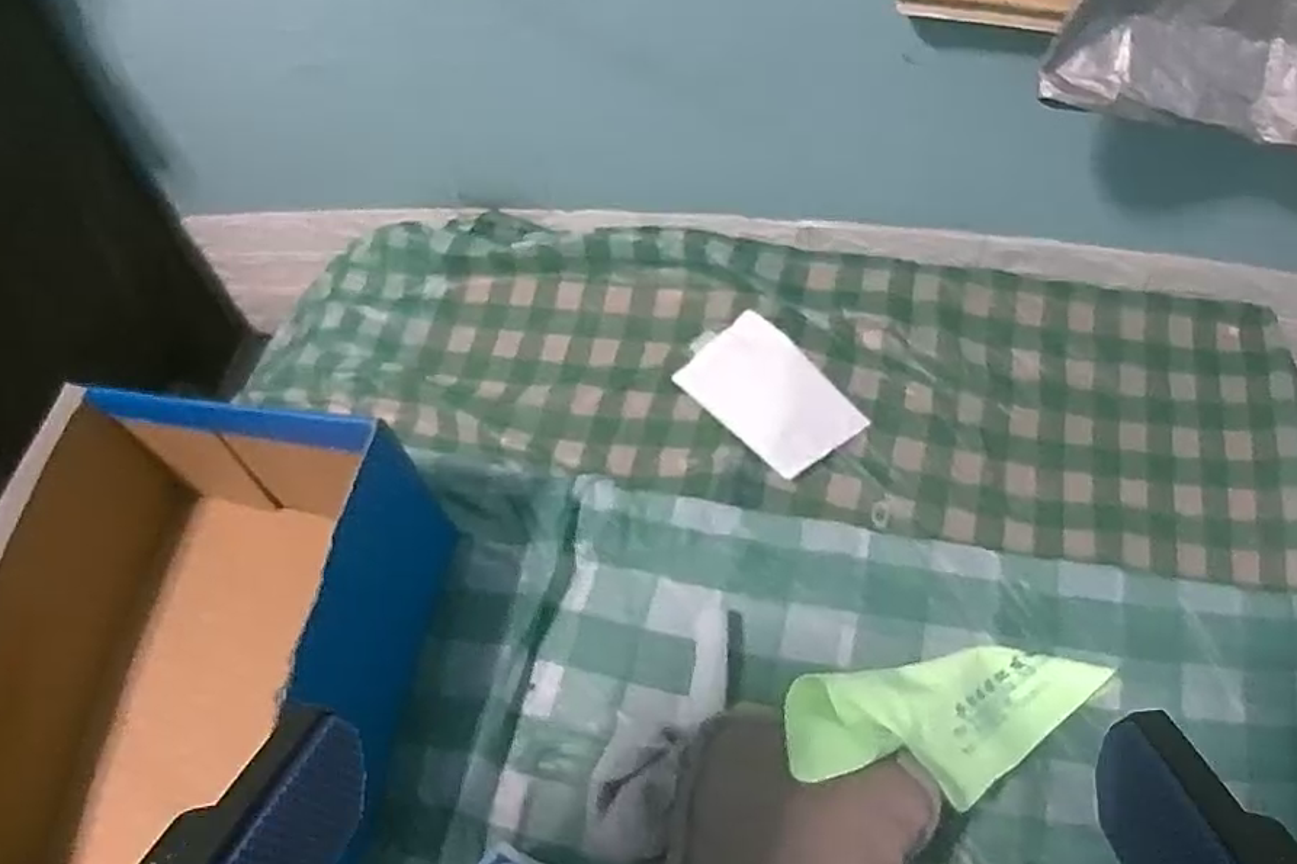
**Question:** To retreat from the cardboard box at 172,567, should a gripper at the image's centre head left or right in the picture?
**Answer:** right

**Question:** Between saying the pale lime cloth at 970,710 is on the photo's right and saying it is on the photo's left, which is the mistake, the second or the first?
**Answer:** the second

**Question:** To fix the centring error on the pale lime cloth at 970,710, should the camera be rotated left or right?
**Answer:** right

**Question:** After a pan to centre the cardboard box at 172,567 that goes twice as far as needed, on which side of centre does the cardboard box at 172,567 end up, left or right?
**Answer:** right

